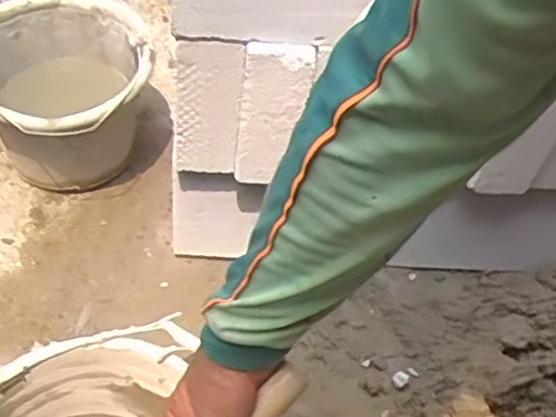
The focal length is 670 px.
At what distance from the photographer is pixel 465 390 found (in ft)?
2.783

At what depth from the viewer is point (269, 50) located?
2.294 ft

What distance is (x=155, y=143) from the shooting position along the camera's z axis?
3.873ft

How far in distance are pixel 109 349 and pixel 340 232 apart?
14.37 inches

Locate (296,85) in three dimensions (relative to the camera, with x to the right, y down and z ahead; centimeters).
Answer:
(2.0, -13.2, 72.5)

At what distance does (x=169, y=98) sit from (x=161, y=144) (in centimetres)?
8.9

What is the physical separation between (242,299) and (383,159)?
0.153m

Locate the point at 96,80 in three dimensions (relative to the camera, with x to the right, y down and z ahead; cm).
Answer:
(-29.5, -20.9, 108.4)

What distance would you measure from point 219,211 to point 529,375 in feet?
1.473

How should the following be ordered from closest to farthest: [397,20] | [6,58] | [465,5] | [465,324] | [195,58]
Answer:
[465,5] < [397,20] < [195,58] < [465,324] < [6,58]

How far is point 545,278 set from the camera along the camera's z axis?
40.35 inches

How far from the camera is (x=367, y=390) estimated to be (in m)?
0.893

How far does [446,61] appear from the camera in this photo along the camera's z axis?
308 mm

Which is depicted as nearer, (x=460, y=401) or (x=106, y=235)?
(x=460, y=401)

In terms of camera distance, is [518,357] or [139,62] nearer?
[518,357]

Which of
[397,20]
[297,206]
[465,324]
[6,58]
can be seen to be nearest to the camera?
[397,20]

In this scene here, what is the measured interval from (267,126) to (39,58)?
20.35 inches

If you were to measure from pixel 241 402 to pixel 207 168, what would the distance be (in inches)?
15.50

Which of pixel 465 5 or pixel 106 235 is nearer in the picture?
pixel 465 5

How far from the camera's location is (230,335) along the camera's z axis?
47.4 cm

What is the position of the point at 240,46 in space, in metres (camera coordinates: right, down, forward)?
(-0.040, -0.169, 0.703)

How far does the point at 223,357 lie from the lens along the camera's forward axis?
1.583ft

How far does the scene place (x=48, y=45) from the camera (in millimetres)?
1076
